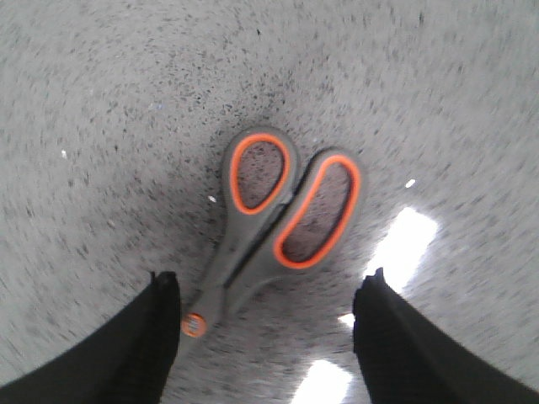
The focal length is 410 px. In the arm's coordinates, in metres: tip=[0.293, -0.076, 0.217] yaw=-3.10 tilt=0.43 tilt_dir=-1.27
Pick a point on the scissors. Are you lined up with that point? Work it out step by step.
Scissors: at (249, 260)
Where the gripper would land: (286, 260)
Error right in the picture ≈ -0.019 m
Error up in the picture ≈ 0.000 m
Picture right, in the arm's axes = (cos(yaw), sin(yaw)) = (cos(-3.10), sin(-3.10)) = (-0.999, -0.042)
Picture up, in the arm's axes = (-sin(yaw), cos(yaw)) = (0.042, -0.999)
Move = error right · picture right + error up · picture up = -0.019 · (-0.999, -0.042) + 0.000 · (0.042, -0.999) = (0.019, 0.001) m
New position = tip + move = (0.293, -0.076) + (0.019, 0.001) = (0.312, -0.075) m
Length of the move = √(0.019² + 0.001²) = 0.019 m
Lined up (within 0.02 m)? 0.019 < 0.02, so yes
